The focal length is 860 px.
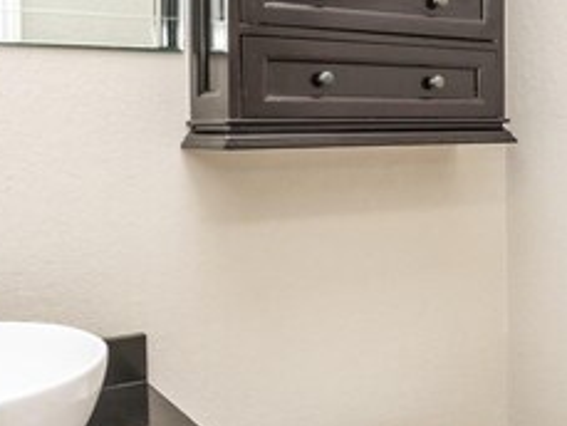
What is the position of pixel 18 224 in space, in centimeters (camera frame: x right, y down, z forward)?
(-38, 2, 136)

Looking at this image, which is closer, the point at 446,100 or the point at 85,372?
the point at 85,372

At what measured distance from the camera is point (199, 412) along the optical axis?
1.51m

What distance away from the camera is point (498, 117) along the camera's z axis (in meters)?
1.56

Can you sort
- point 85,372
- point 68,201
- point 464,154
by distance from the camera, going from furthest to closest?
point 464,154 > point 68,201 > point 85,372

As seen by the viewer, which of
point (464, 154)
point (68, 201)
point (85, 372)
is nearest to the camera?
point (85, 372)

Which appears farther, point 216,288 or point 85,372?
point 216,288

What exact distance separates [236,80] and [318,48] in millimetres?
153

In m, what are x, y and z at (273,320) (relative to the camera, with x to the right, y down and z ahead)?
(-0.01, 0.19, 1.56)

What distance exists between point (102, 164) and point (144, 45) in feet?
0.67

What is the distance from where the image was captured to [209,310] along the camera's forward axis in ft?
4.93

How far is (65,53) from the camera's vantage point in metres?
1.38

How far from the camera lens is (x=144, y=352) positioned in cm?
142

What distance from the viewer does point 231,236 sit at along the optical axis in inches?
59.7

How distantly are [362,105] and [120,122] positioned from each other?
1.27ft

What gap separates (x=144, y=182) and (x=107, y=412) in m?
0.36

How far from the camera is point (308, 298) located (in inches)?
62.5

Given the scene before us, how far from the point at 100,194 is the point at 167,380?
33 centimetres

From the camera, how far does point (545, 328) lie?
1.69 meters

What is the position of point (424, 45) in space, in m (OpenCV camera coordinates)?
(0.25, -0.29, 1.49)

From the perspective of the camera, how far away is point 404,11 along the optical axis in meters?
1.46

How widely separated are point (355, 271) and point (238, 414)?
1.10 ft
